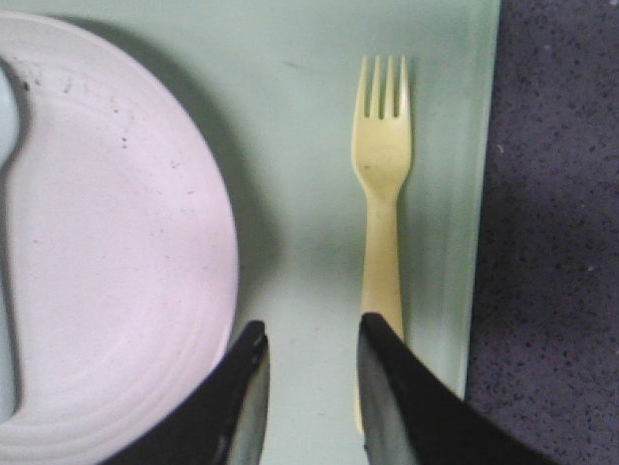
1. i need the depth for pixel column 428, row 87
1. 20.9 centimetres 2. 12.4 centimetres
1
2. Compute the depth of pixel column 324, row 34 in camera coordinates.
1. 43.5 centimetres 2. 4.9 centimetres 3. 10.2 centimetres 4. 21.0 centimetres
4
3. Distance of pixel column 147, row 122 from the lens?
1. 41.1 centimetres 2. 20.3 centimetres
2
